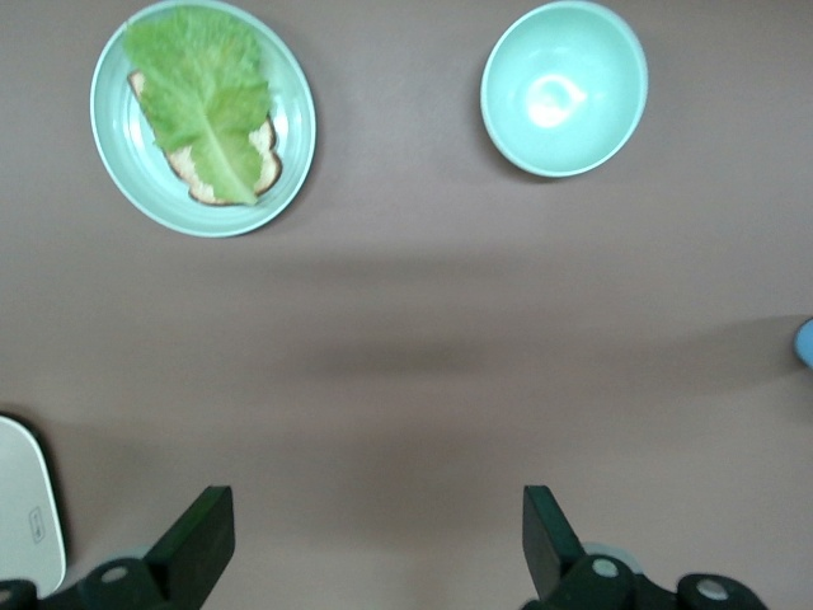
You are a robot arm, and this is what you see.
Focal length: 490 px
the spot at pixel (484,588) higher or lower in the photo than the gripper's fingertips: lower
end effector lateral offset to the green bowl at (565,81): 5.8 inches right
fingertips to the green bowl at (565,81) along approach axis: 11.5 inches
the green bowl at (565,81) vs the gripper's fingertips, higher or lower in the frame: higher
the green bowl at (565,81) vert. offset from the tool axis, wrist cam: 9.5 inches up
